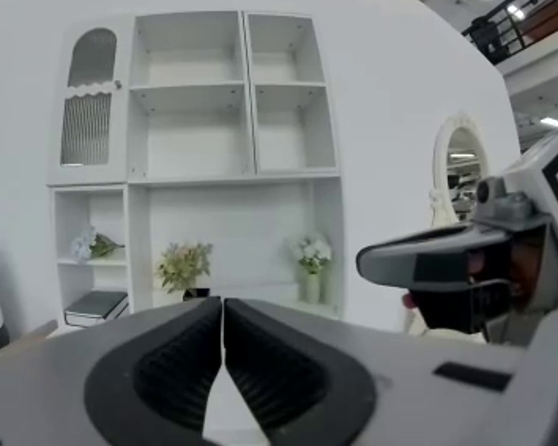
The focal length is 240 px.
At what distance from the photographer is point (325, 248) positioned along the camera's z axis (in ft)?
2.872

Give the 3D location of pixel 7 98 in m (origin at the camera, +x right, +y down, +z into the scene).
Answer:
(-1.355, -0.592, 0.598)

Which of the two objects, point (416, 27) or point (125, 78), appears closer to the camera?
point (125, 78)

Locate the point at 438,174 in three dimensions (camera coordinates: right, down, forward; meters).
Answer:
(0.885, -0.235, 1.227)

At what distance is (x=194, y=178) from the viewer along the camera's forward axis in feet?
2.229

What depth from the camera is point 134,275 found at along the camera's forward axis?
69.2 centimetres

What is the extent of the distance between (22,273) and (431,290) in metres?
1.408

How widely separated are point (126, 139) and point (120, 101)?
13.4 cm

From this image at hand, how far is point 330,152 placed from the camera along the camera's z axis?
2.699ft

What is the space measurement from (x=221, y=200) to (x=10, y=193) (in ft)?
3.432

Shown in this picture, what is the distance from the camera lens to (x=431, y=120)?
4.021 feet

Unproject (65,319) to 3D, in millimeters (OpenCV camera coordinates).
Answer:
(-704, 373, 603)

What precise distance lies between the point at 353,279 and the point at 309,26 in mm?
1115

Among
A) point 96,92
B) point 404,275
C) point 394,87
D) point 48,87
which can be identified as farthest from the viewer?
point 394,87

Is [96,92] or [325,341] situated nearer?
[325,341]

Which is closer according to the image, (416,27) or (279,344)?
(279,344)

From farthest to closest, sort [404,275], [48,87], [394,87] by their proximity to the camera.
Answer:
[394,87]
[48,87]
[404,275]

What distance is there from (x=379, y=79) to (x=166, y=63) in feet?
3.537

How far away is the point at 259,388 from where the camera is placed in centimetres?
8.8

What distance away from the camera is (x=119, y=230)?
33.31 inches

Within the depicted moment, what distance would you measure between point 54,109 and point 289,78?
0.986 m

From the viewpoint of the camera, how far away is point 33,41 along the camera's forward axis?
59.3 cm

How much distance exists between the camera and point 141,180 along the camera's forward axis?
25.21 inches
